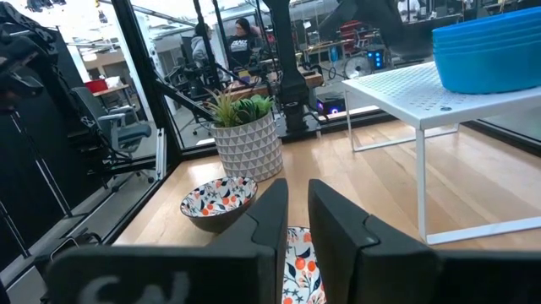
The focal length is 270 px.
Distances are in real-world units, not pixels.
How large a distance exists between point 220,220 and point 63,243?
0.23 meters

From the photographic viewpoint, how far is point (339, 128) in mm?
787

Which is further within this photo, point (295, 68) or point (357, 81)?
point (295, 68)

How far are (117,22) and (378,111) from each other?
2.387 ft

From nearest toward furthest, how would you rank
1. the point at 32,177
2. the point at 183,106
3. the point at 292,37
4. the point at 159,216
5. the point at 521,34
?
the point at 521,34
the point at 159,216
the point at 292,37
the point at 183,106
the point at 32,177

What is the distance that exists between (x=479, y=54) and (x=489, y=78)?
0.03m

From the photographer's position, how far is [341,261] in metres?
0.07

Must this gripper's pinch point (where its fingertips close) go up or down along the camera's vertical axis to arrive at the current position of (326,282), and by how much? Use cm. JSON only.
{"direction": "down", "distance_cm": 2.0}

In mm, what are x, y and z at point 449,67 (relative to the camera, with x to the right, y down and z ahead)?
(205, -100, 312)

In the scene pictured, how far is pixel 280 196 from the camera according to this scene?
0.284ft

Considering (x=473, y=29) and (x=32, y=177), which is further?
(x=32, y=177)

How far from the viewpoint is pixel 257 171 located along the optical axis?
22.31 inches

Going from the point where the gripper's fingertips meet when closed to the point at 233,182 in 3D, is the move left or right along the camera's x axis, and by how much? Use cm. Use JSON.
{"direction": "left", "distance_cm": 7.6}

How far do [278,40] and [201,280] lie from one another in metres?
0.68

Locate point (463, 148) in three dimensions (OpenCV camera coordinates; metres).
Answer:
(0.374, -0.012, 0.527)

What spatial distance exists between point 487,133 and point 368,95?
1.096ft

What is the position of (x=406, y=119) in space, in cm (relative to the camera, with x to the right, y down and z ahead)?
(15.1, -3.9, 30.4)

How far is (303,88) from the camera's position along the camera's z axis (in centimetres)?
70.1

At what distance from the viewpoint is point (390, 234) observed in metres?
0.06

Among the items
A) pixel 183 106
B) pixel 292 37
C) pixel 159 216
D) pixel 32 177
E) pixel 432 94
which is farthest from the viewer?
pixel 32 177

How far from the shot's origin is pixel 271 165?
57.9 cm

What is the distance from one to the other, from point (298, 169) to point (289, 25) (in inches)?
13.27

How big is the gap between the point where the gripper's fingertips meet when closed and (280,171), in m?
0.49

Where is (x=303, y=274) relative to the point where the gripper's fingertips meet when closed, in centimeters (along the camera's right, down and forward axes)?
(2.5, 11.4, 18.9)

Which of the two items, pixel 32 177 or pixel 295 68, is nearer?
pixel 295 68

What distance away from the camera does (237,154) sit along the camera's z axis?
550 millimetres

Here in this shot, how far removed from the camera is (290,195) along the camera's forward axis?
1.629 ft
